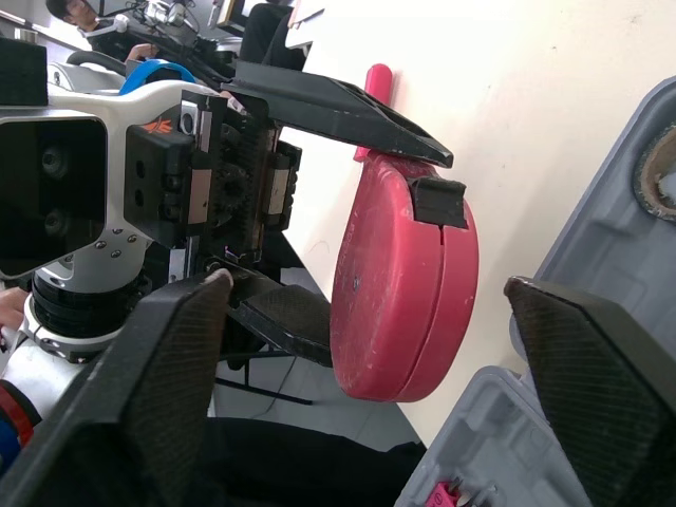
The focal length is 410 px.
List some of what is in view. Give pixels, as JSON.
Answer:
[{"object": "tape roll", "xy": [661, 174]}]

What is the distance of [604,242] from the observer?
168 mm

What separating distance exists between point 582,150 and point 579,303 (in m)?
0.16

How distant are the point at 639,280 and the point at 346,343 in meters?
0.13

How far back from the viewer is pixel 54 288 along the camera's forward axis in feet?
0.73

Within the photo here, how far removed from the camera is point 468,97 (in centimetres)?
28.7

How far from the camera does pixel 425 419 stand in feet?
0.81

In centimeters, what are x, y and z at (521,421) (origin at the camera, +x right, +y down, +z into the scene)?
(8.2, 7.5, 18.4)

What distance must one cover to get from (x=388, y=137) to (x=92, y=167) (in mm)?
87

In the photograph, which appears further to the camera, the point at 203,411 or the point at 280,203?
the point at 280,203

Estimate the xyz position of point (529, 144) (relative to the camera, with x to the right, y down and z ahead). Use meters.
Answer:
(0.108, -0.062, 0.231)

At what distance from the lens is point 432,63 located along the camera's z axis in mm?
340

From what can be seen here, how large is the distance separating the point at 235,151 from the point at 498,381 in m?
0.14

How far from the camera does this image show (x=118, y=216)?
14.6 centimetres

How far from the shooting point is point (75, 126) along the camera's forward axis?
0.11 meters

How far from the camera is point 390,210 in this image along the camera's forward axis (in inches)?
3.35

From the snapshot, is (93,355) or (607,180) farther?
(93,355)

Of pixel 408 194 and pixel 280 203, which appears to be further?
pixel 280 203
